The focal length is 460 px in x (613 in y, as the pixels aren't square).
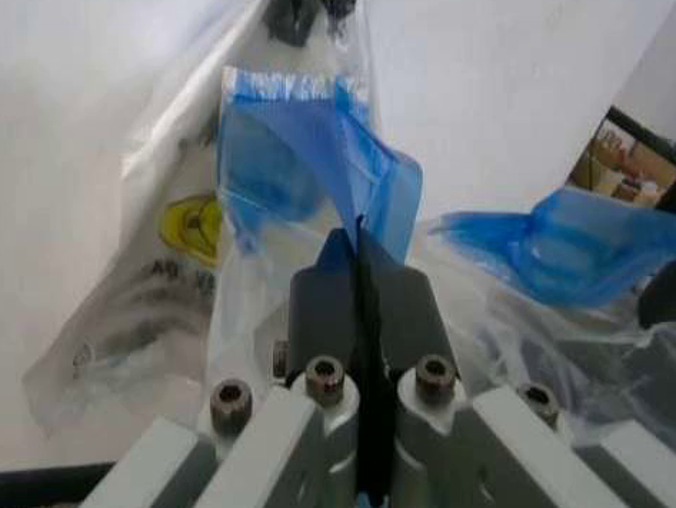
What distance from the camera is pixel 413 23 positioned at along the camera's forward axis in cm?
46.9

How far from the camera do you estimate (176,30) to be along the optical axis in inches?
14.63

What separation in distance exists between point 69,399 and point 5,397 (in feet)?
0.355

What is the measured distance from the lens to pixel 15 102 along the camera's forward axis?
1.127 ft

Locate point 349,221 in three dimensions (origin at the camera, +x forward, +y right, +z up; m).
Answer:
(0.125, 0.003, 0.007)

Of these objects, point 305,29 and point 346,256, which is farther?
point 305,29

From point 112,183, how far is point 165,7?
12.8cm

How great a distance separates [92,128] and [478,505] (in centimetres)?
39.4

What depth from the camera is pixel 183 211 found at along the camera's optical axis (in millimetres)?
440

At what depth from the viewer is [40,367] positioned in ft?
1.211

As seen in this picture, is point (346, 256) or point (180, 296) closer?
point (346, 256)

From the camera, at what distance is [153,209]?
36.1 centimetres

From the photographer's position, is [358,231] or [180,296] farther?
[180,296]

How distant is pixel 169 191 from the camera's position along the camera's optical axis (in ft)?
1.232

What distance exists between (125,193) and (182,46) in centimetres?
11.5

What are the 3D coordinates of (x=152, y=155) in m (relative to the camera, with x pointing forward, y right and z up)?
(0.326, -0.133, 0.053)

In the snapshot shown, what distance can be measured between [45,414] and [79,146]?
0.595ft

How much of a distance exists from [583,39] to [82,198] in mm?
582

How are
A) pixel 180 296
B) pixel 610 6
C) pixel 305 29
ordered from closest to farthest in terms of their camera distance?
1. pixel 305 29
2. pixel 180 296
3. pixel 610 6

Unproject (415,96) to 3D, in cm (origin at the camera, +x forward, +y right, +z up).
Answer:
(51.4, 8.5, 12.9)

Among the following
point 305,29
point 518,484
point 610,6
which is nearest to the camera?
point 518,484

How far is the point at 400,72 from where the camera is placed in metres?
0.490

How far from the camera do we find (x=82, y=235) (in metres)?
0.417
